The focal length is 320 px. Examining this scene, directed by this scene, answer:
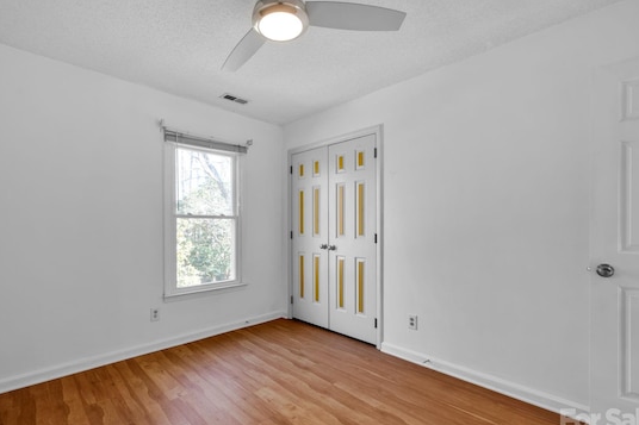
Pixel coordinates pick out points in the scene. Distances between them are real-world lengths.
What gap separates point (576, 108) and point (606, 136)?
1.00 feet

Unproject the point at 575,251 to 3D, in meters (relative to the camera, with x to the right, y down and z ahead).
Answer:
(1.66, 0.26, 2.21)

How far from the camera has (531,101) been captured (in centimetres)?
242

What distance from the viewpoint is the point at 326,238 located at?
383 centimetres

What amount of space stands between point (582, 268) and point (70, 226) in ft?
12.5

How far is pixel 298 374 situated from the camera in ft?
8.68

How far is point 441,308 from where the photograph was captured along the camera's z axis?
9.26 ft

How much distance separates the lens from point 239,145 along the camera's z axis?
12.6 feet

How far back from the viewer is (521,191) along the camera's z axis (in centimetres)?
244

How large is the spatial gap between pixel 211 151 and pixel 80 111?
4.12 feet

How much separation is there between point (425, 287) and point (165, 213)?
2607mm

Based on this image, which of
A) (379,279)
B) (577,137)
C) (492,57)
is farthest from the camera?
(379,279)

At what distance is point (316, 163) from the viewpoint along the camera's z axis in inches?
156

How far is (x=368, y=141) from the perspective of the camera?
3.44 m

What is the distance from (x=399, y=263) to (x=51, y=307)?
302cm

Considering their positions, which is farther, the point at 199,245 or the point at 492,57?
the point at 199,245

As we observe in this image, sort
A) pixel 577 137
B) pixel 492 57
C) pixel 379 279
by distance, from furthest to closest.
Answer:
1. pixel 379 279
2. pixel 492 57
3. pixel 577 137

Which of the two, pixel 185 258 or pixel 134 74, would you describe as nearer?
pixel 134 74

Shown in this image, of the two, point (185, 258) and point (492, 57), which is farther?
point (185, 258)

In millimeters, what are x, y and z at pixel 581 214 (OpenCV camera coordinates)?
(1674, 21, 2189)

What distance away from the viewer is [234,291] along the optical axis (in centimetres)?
378

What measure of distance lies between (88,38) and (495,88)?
9.97 feet

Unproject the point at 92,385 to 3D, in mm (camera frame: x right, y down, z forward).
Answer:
(-1772, 1349, 2381)
